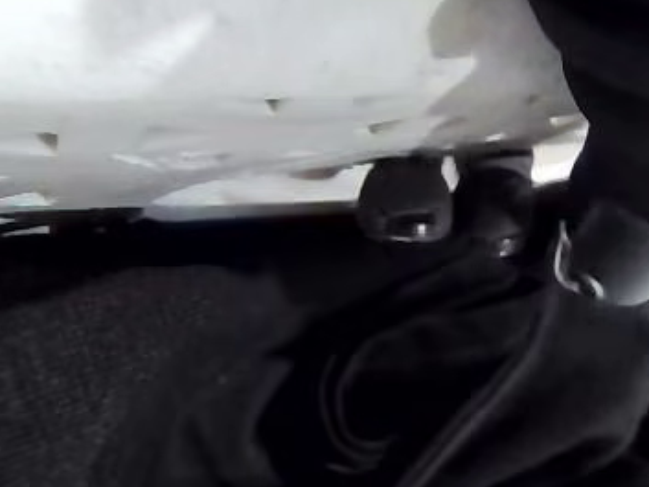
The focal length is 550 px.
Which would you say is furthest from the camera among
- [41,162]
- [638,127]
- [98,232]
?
[98,232]

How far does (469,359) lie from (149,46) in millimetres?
111

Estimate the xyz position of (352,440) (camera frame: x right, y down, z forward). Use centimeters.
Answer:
(0.7, 4.8, 13.5)

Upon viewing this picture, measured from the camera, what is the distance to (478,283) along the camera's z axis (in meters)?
0.142

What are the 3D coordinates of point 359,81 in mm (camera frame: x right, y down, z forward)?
(5, -21, 69)

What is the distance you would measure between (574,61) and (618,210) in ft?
0.100

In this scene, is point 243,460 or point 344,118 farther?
point 243,460

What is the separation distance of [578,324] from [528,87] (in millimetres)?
83

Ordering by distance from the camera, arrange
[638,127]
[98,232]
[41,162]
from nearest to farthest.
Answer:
1. [638,127]
2. [41,162]
3. [98,232]

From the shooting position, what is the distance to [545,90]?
0.284 ft

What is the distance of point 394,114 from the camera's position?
0.272ft

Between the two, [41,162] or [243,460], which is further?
[243,460]

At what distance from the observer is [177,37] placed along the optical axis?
2.29 inches

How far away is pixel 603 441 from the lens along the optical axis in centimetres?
14.0

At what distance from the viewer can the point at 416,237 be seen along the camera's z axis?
110 millimetres

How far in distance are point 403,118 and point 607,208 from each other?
0.036 metres

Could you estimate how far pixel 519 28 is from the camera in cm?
7.0

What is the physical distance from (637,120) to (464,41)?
0.078 feet

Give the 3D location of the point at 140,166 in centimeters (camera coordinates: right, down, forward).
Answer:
(-3.1, -1.3, 9.4)

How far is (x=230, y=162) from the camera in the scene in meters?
0.100

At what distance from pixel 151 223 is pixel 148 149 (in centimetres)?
4.9

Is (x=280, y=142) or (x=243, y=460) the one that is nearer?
(x=280, y=142)

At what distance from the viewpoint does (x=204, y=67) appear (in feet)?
0.201
